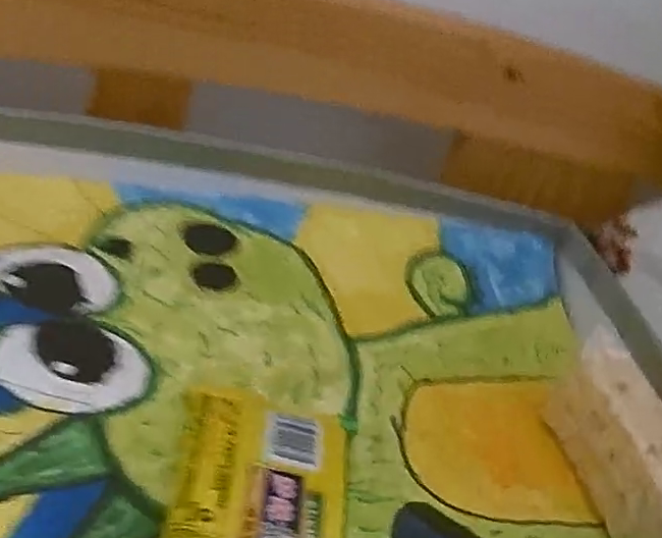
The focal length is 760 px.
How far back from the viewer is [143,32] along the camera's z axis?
0.321 metres

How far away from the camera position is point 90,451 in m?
0.220

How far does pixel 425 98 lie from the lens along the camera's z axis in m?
0.370

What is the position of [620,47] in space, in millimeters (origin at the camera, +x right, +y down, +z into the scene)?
(196, -146, 461)

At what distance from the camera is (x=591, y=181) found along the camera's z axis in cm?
41.4

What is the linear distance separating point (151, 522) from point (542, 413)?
0.170 metres

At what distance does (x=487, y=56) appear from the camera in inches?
14.44

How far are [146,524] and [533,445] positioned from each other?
15.7cm

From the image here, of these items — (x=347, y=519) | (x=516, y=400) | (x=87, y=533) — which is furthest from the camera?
(x=516, y=400)

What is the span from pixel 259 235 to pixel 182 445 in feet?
0.427

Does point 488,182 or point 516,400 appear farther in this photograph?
point 488,182

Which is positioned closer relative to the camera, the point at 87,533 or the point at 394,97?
the point at 87,533

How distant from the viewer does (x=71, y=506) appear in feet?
0.663

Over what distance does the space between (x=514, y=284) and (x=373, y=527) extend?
173 mm

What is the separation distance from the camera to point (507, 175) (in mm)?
402

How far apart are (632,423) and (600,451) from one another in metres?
0.017

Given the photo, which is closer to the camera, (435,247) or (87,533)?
(87,533)

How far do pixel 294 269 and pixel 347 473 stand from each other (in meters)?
0.106

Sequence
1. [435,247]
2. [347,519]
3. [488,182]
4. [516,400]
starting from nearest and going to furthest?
[347,519] → [516,400] → [435,247] → [488,182]

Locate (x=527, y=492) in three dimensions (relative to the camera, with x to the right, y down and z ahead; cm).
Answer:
(7.5, 8.0, 26.6)

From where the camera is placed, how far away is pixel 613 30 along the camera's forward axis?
0.455 metres

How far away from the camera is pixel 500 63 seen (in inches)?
14.58

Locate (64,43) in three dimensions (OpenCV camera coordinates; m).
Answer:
(-0.115, -0.103, 0.312)
